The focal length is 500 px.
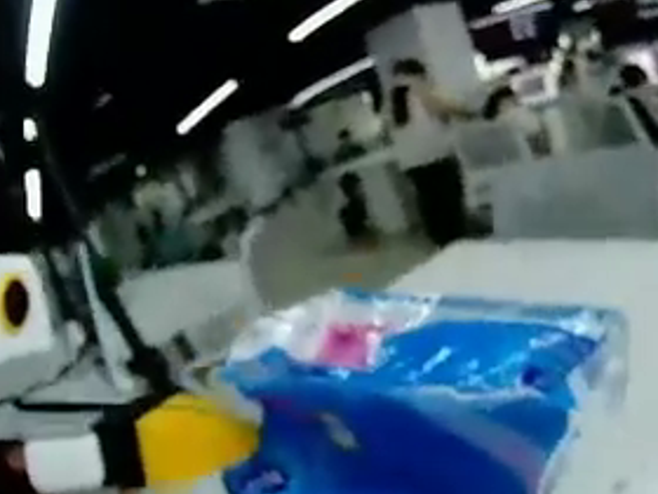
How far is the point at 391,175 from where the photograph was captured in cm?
423.9

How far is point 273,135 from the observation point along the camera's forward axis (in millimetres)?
5197

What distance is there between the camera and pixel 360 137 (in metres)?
4.753

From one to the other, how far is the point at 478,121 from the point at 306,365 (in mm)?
2955

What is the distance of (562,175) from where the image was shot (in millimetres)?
1026

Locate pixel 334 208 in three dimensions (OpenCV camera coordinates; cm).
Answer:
(4.9, -37.9, 490.4)

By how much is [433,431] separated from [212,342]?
6.747 feet

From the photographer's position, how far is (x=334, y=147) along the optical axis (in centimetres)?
495.2

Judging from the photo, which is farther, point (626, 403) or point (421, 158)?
point (421, 158)

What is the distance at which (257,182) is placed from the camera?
17.175 ft

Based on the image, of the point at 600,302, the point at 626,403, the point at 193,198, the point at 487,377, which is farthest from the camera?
the point at 193,198

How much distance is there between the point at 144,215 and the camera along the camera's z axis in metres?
5.052

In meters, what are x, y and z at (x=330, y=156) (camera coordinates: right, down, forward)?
(-0.018, -0.910, 5.006)

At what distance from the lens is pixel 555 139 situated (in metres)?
3.295

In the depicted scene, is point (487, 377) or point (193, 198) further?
point (193, 198)

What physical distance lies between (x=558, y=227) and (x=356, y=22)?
4.094 m

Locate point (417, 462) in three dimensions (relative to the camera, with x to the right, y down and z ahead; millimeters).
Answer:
(23, 60, 129)

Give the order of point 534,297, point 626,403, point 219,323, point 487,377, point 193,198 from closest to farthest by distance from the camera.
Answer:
point 487,377 → point 626,403 → point 534,297 → point 219,323 → point 193,198

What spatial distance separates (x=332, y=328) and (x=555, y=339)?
8.3 cm

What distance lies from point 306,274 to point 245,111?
2.000m

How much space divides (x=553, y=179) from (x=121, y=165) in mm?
4840

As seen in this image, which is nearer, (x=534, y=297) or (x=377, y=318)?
(x=377, y=318)

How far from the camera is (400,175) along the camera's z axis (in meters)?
4.167
